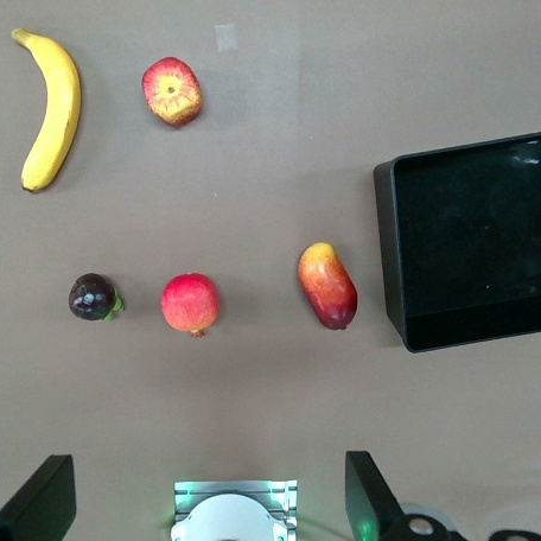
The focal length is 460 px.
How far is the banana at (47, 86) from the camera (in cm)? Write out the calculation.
Real span: about 16.2 cm
Opposite edges: (44, 37), (53, 177)
Apparent span = sqrt((53 - 44)^2 + (177 - 37)^2) = 140 px
Depth = focal length * real span / apparent span = 460 * 16.2 / 140 = 53.2 cm
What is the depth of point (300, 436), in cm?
70.9
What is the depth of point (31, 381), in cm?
67.8
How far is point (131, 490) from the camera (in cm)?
72.9
